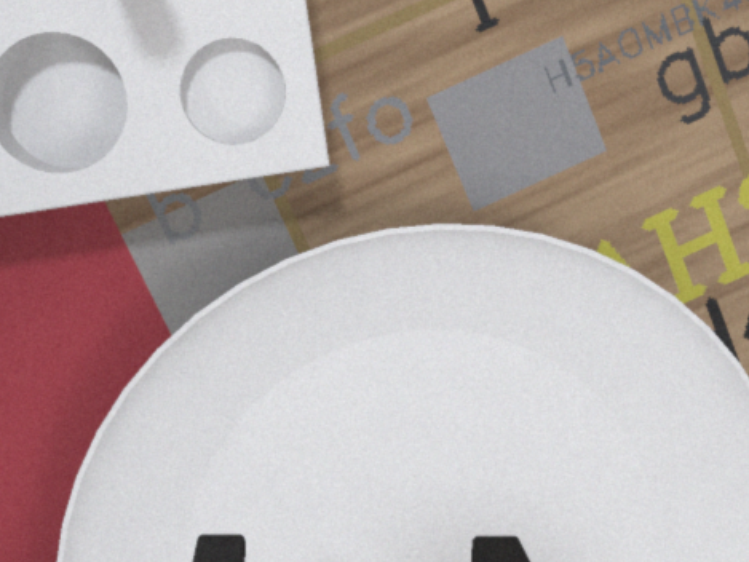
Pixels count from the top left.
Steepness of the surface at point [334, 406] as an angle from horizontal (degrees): 0
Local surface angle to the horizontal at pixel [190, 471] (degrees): 21
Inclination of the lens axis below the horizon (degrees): 75
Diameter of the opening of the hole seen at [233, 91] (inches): 1.0
